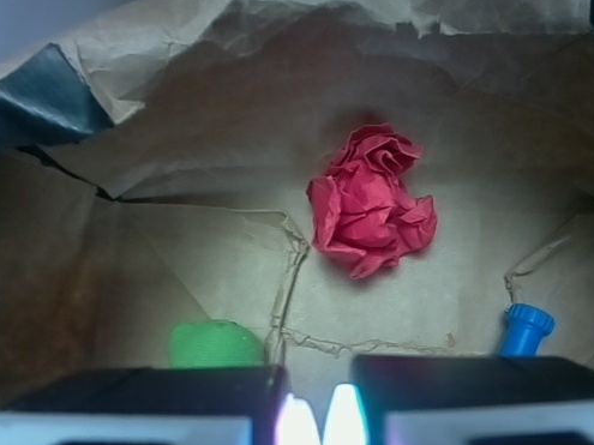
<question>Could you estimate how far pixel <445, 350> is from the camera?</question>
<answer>~15.9 cm.</answer>
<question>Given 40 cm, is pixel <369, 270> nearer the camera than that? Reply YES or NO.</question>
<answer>YES.</answer>
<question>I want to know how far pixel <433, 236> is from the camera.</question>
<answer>~17.3 cm.</answer>
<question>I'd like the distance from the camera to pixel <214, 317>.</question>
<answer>~17.2 cm.</answer>
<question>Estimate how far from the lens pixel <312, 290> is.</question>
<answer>~17.2 cm.</answer>
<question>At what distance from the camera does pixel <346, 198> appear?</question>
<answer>~15.2 cm.</answer>
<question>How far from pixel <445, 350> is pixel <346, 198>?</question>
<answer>~7.6 cm.</answer>
